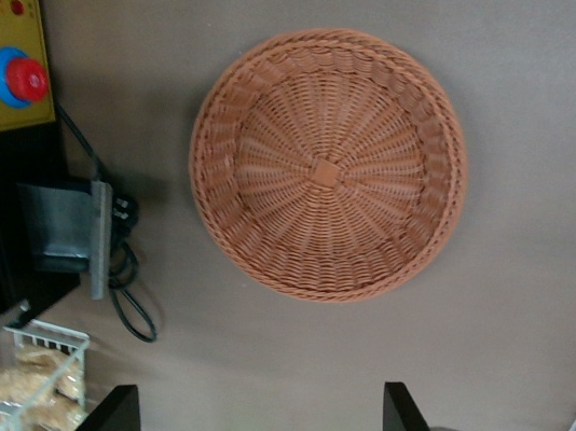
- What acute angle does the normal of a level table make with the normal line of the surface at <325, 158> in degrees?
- 1°
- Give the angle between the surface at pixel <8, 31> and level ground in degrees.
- 88°
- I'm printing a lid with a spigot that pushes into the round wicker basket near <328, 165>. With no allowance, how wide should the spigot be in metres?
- 0.274 m
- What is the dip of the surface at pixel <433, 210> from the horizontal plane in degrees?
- 59°
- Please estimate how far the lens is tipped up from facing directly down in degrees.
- 23°
